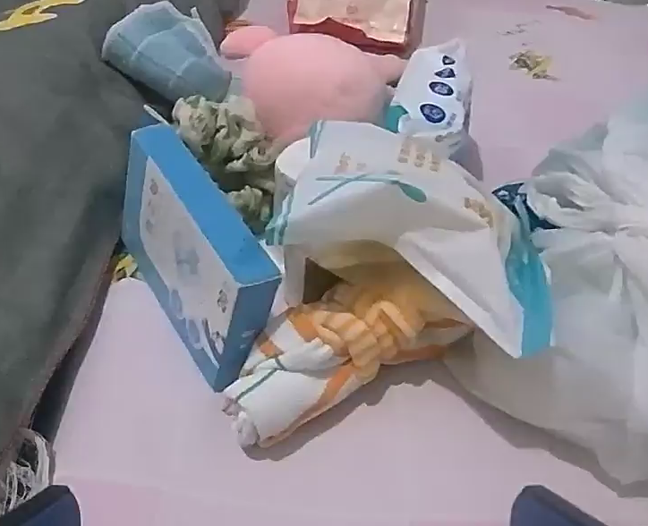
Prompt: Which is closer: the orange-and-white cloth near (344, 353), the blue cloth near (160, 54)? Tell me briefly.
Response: Going with the orange-and-white cloth.

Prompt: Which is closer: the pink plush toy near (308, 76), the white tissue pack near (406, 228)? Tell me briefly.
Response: Going with the white tissue pack.

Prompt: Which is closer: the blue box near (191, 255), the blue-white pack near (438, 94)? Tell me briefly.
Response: Going with the blue box.

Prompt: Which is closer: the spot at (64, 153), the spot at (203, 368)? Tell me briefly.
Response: Going with the spot at (203, 368).

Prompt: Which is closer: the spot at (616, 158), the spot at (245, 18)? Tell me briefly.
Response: Going with the spot at (616, 158).

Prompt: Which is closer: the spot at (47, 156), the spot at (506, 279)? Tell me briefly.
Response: Going with the spot at (506, 279).

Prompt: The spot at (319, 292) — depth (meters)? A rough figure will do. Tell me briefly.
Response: 0.32 m or so.

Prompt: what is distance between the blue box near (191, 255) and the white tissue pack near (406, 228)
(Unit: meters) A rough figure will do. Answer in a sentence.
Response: That's roughly 0.09 m.

